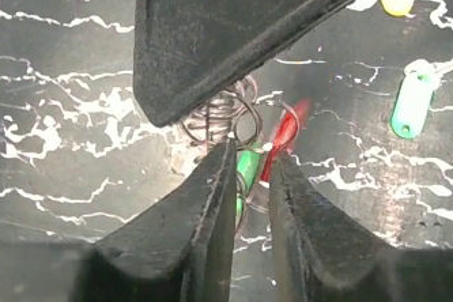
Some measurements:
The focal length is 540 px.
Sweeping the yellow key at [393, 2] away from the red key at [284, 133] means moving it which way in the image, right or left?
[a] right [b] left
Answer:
a
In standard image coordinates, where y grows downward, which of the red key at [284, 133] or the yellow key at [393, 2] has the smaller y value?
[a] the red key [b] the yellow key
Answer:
b
